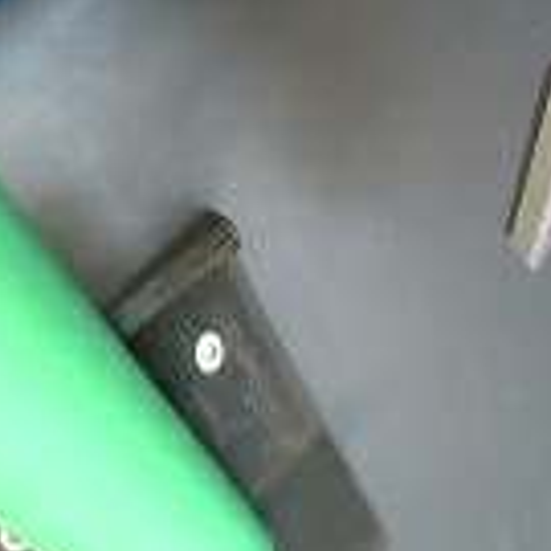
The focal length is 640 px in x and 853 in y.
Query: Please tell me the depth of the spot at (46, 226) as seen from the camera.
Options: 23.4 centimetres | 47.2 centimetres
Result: 23.4 centimetres
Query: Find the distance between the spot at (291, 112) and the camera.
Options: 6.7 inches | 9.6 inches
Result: 9.6 inches
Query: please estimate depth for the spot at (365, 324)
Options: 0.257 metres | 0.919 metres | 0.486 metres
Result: 0.257 metres
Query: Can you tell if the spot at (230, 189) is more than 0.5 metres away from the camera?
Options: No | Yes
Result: No
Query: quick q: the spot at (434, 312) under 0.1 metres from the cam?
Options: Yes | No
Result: No
